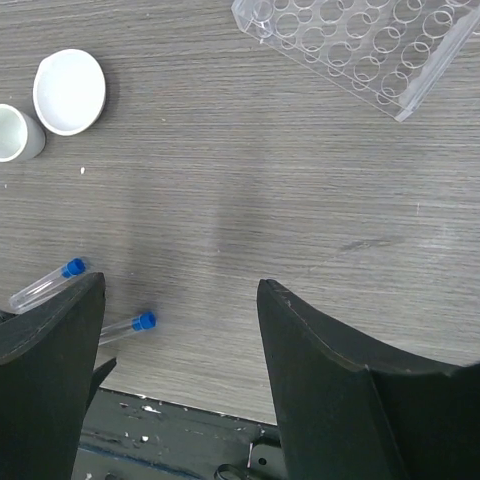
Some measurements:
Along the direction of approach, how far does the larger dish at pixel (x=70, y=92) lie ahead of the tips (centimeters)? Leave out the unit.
21.0
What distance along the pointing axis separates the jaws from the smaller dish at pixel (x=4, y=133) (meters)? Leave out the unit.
0.193
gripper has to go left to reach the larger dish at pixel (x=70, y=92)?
yes
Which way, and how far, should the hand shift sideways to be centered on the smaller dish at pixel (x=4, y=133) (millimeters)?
left: 150
